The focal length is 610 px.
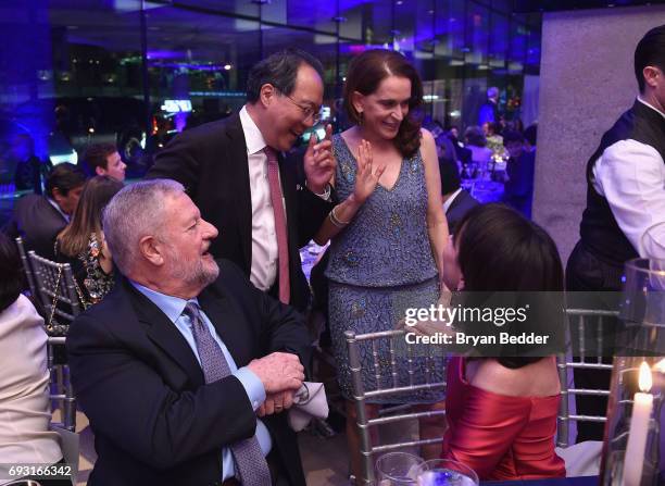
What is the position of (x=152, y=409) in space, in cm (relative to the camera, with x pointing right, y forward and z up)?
(-39, 134, -36)

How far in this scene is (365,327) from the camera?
7.29 feet

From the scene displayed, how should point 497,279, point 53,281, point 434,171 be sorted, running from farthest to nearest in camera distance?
point 53,281, point 434,171, point 497,279

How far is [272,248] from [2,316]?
2.90 feet

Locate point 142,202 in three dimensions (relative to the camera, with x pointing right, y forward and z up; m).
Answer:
(-0.48, 1.54, 0.10)

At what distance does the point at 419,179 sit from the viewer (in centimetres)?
226

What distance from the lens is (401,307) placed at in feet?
7.31

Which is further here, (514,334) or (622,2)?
(622,2)

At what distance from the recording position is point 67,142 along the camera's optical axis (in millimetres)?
5961

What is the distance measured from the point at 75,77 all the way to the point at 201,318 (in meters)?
5.13

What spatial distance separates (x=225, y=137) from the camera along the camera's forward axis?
212 centimetres

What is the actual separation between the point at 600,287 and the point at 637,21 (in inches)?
78.0

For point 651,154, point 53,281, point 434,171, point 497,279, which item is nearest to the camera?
point 497,279

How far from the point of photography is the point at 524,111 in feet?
48.4

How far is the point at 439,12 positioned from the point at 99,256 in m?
11.4

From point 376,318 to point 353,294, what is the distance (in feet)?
0.39

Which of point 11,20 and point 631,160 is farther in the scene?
point 11,20

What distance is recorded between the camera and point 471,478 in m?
0.95

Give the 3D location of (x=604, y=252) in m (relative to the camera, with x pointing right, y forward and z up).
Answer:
(0.92, 2.07, -0.03)

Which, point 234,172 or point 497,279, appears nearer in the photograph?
point 497,279

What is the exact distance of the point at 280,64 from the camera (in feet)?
6.91

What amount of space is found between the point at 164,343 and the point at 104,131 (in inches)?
213

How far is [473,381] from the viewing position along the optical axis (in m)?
1.32
